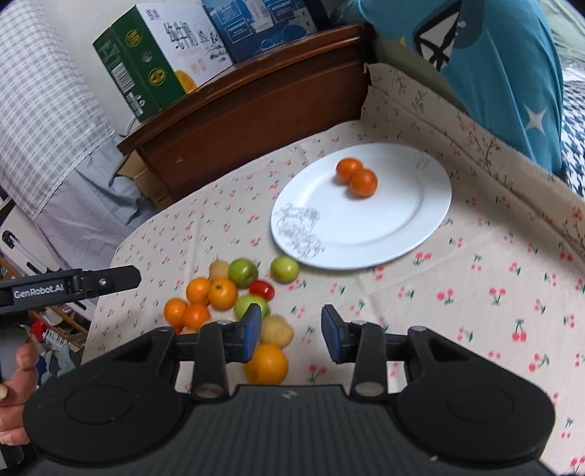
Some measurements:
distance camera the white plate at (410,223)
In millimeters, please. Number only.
238
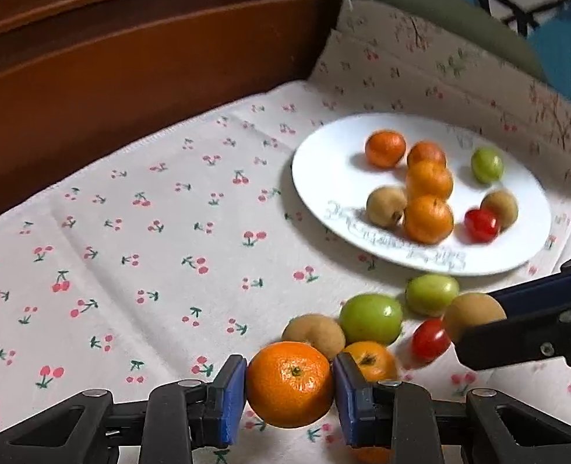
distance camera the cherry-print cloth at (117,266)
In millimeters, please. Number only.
261
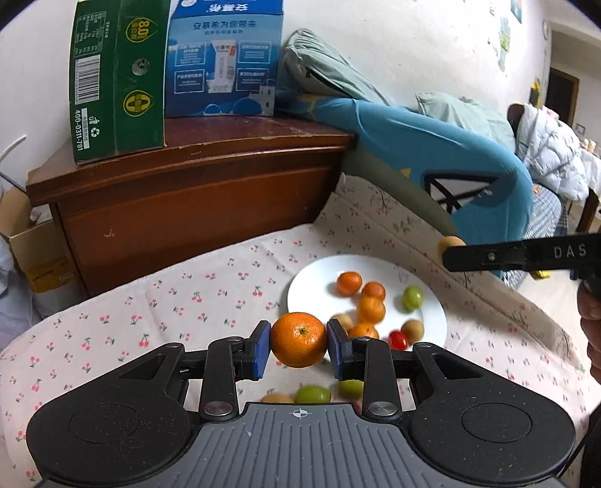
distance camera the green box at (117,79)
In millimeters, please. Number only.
204
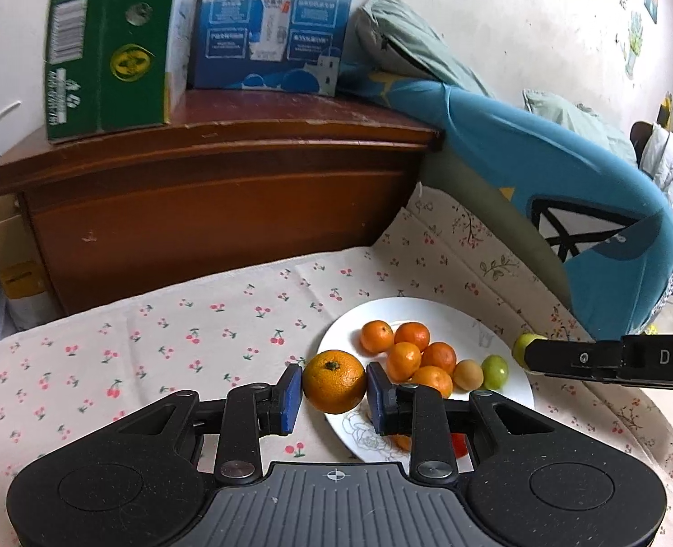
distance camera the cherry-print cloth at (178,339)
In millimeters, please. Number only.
274
